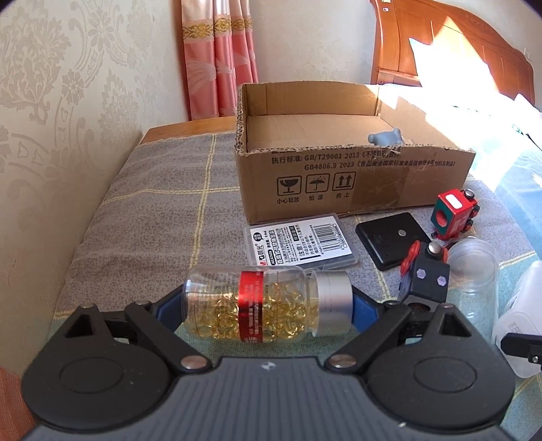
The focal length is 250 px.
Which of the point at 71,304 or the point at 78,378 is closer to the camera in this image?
the point at 78,378

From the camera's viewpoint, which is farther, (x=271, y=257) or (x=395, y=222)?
(x=395, y=222)

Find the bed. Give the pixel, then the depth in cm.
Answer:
(152, 210), 24.7 cm

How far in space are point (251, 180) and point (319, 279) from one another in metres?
0.103

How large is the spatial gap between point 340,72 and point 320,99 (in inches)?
44.54

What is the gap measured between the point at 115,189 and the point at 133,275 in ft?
0.498

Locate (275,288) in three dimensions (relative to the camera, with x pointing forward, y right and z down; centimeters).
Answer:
(12.4, 0.4, 3.0)

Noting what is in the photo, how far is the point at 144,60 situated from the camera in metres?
0.394

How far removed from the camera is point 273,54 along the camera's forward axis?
1123 millimetres

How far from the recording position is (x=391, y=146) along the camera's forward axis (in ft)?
0.614

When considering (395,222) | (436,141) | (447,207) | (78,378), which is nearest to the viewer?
(78,378)

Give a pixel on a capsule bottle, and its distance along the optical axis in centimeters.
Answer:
(268, 304), 11.9 centimeters

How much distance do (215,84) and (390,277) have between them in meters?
0.797

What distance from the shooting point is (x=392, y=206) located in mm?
236

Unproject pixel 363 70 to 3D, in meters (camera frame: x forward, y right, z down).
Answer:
(1.209, 0.567, -0.935)

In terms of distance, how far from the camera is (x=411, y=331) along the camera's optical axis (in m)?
0.079

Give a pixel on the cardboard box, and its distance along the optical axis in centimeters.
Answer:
(339,180), 20.7 centimeters

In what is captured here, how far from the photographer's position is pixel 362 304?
11.1 cm

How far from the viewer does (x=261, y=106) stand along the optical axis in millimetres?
382

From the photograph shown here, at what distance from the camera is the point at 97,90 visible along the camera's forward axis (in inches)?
9.81
